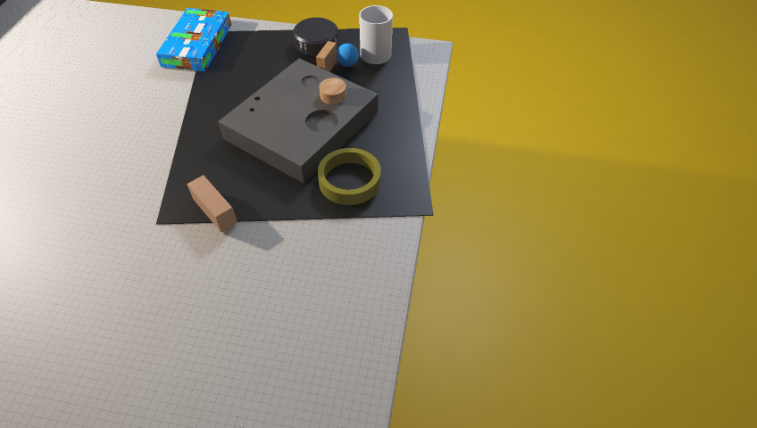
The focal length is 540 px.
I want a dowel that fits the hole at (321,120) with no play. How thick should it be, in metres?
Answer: approximately 0.052 m
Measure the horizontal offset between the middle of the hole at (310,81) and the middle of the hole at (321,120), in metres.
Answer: approximately 0.101 m
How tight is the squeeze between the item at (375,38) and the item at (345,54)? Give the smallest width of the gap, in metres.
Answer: approximately 0.010 m
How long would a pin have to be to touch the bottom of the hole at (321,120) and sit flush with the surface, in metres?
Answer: approximately 0.009 m
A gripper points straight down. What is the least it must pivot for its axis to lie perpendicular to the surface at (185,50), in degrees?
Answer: approximately 0°
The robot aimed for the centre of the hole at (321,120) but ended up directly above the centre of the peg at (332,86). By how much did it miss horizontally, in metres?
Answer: approximately 0.062 m
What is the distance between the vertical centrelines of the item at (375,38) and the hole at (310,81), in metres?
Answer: approximately 0.169 m
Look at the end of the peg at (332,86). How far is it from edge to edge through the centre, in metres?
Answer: approximately 0.043 m
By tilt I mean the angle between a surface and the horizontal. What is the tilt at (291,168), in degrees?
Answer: approximately 90°
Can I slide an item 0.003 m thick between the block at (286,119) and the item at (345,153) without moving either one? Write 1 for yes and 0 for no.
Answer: 1
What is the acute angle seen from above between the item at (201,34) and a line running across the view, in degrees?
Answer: approximately 81°
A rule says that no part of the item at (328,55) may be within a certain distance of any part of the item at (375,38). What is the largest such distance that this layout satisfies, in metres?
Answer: approximately 0.045 m
